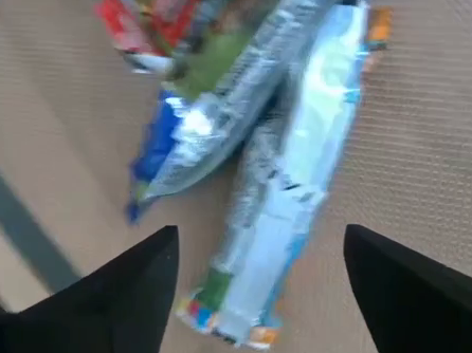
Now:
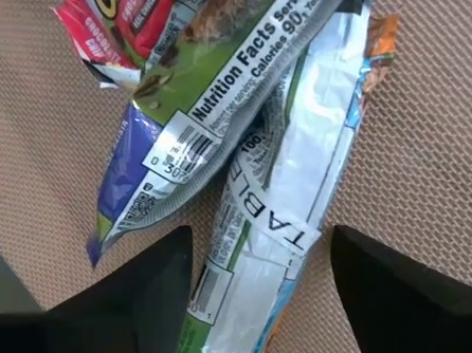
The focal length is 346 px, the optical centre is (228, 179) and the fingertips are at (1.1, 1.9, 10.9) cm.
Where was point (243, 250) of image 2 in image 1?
[259, 209]
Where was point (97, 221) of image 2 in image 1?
[133, 189]
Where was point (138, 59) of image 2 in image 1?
[169, 49]
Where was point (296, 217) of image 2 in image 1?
[305, 179]
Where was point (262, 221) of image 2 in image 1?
[275, 184]
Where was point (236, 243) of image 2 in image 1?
[253, 204]
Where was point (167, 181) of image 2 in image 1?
[195, 151]
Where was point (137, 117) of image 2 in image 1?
[167, 98]
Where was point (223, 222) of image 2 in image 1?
[241, 186]
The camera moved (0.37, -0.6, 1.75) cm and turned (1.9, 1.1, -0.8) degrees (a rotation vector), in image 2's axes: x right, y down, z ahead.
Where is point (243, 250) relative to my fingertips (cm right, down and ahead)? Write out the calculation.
Match in image 1: (259, 209)
Lens distortion: small
Without the rotation = (259, 209) rotated by (-1.9, -1.1, 0.8) degrees = (252, 221)
Shift in y = 221 - 250 = -29 px
Pixels from centre = 221 - 179 = 42 px
Depth = (focal length * move down - pixels from centre * move ahead) / shift = (346 * (-0.6) - 42 * 1.75) / (-29) = (-207.6 - 73.5) / (-29) = -281.1 / (-29) = 9.7 cm
Right of the camera = (x - centre x) * depth / focal length = (243 - 228) * 9.7 / 346 = 0.4 cm
Down from the camera = (y - centre y) * depth / focal length = (250 - 179) * 9.7 / 346 = 2.0 cm
Offset = (right, down, depth) - fingertips = (0.4, 2.0, 9.7) - (1.1, 1.9, 10.9) = (-0.7, 0.1, -1.2) cm
Between the fingers? yes
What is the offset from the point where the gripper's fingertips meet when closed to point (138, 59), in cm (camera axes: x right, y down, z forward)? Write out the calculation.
Match in image 1: (169, 49)
Lens distortion: small
Without the rotation = (169, 49) rotated by (-1.9, -1.1, 0.8) degrees = (165, 61)
Shift in x = 165 - 138 = 27 px
Pixels from centre = 165 - 228 = -63 px
Depth = (focal length * move right - pixels from centre * move ahead) / shift = (346 * 0.37 - (-63) * 1.75) / 27 = (128.02 - (-110.25)) / 27 = 238.27 / 27 = 8.8 cm
Right of the camera = (x - centre x) * depth / focal length = (138 - 228) * 8.8 / 346 = -2.3 cm
Down from the camera = (y - centre y) * depth / focal length = (59 - 179) * 8.8 / 346 = -3.1 cm
Offset = (right, down, depth) - fingertips = (-2.3, -3.1, 8.8) - (1.1, 1.9, 10.9) = (-3.4, -5.0, -2.1) cm
Between the fingers? no
